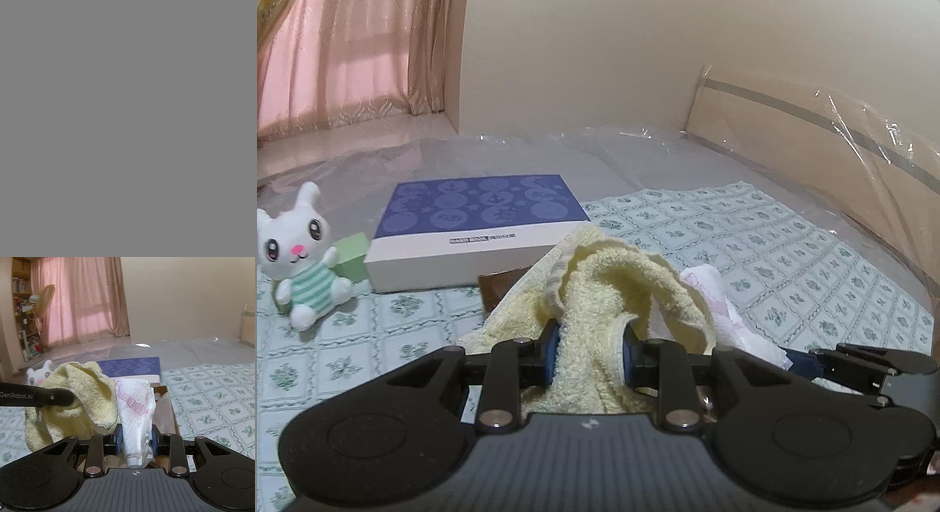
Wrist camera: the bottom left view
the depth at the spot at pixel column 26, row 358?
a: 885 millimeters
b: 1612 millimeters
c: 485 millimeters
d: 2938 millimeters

b: 1612 millimeters

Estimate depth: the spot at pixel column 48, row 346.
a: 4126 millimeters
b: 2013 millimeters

b: 2013 millimeters

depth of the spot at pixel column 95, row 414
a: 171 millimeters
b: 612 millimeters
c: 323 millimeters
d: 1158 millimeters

a: 171 millimeters

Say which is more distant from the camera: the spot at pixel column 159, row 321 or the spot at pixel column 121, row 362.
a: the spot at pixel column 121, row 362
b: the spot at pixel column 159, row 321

b: the spot at pixel column 159, row 321

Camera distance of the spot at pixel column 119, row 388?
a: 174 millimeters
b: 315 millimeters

a: 174 millimeters

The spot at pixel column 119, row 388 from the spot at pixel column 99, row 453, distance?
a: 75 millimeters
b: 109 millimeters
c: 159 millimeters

b: 109 millimeters

